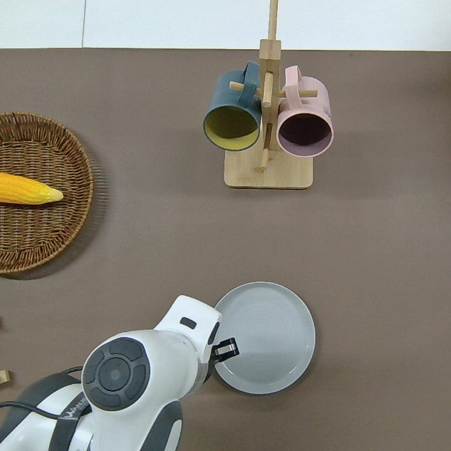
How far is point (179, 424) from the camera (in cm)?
54.7
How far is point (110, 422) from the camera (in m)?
0.480
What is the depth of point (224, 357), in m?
0.765
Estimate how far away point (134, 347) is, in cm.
49.5
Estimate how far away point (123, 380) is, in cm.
48.0
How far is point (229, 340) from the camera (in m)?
0.742
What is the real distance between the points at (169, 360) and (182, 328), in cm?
11.2
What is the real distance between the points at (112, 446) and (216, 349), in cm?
24.9
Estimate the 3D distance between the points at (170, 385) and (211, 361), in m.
0.165
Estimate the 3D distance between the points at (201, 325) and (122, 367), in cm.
15.6
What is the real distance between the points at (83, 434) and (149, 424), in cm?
6.9
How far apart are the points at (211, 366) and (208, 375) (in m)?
0.014
